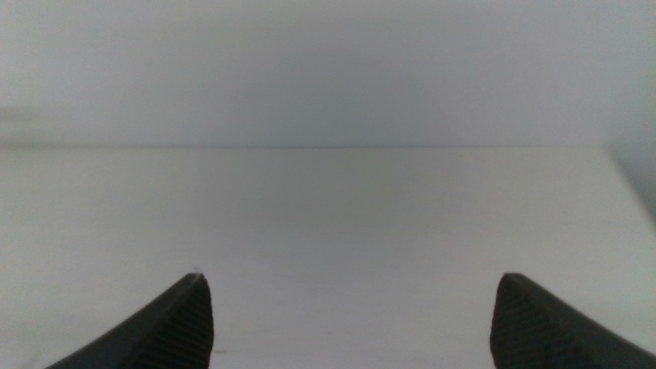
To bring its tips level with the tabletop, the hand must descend 203 millimetres.
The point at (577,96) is 71 millimetres above the tabletop.
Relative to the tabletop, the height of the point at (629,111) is 50 millimetres.
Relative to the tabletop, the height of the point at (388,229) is 0 millimetres.
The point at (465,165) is 0 millimetres above the tabletop.
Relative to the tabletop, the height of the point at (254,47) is 142 millimetres.
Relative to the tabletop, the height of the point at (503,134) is 19 millimetres.
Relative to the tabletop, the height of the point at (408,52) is 130 millimetres.
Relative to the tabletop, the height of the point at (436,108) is 56 millimetres.
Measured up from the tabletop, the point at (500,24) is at 159 millimetres.
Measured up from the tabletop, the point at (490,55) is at 123 millimetres.
